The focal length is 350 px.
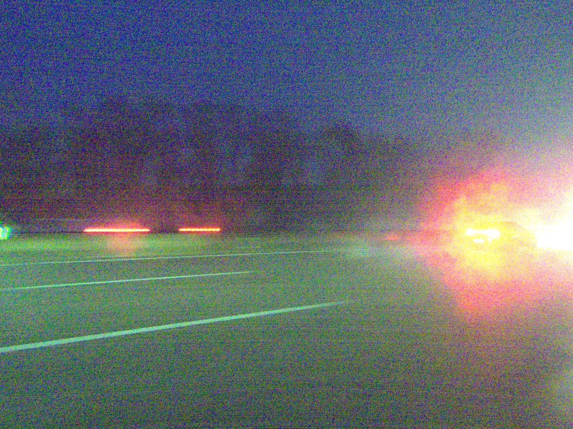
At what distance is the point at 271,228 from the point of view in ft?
60.7

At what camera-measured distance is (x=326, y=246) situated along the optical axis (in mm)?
16400

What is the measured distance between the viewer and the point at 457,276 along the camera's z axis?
9032mm

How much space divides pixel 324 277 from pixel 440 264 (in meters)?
4.65

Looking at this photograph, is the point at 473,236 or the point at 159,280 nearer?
the point at 159,280

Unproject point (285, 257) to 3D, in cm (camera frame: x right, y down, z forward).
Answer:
(-2, 142, 1198)

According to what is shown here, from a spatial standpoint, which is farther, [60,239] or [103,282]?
[60,239]

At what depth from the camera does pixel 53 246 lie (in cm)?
1132

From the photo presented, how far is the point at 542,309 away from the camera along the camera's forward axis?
5.93m

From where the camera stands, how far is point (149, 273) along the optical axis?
856 cm

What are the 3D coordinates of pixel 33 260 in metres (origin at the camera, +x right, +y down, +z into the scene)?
(-7.43, 1.28, 10.37)

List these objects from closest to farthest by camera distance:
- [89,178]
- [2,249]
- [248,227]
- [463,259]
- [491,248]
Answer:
1. [2,249]
2. [463,259]
3. [248,227]
4. [491,248]
5. [89,178]

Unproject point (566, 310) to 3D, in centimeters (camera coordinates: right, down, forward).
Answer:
(468, 155, 588)

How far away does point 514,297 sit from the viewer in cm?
667

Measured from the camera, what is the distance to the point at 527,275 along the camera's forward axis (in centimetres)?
923

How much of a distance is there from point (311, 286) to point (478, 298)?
10.4 feet

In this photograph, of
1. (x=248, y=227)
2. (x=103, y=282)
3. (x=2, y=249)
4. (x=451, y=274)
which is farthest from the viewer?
(x=248, y=227)

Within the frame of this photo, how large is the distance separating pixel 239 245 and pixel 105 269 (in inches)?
244

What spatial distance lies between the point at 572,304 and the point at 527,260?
290 inches

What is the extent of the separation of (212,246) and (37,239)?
5.66 metres

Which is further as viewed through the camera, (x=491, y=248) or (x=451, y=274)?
(x=491, y=248)

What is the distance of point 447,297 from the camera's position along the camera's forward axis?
21.8 ft

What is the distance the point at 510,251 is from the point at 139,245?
15.7 metres
